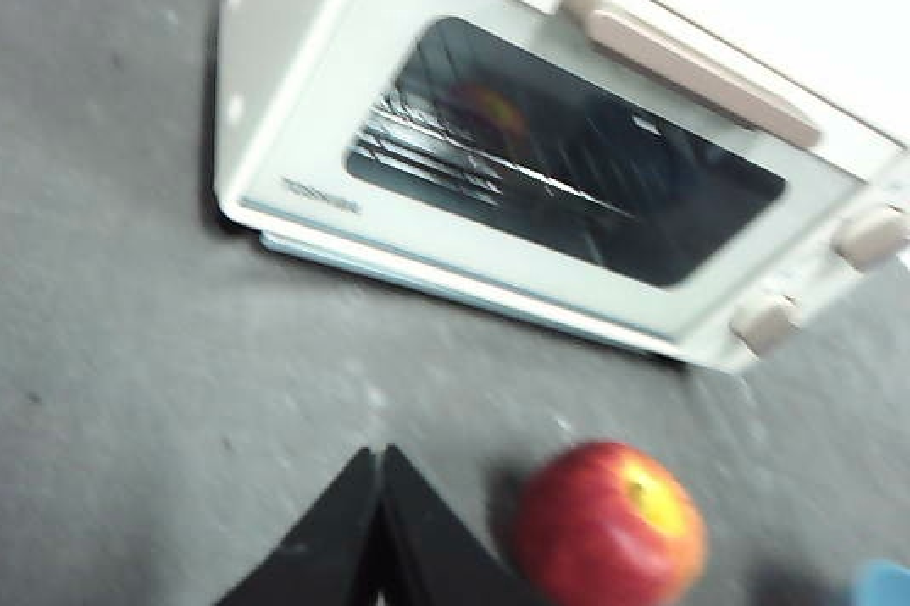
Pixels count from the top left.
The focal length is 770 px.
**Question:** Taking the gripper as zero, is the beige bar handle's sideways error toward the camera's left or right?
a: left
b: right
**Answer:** b: right

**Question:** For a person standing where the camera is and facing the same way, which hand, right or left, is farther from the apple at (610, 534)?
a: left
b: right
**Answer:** a: left

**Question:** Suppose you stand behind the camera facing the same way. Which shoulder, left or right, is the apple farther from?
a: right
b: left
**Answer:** b: left

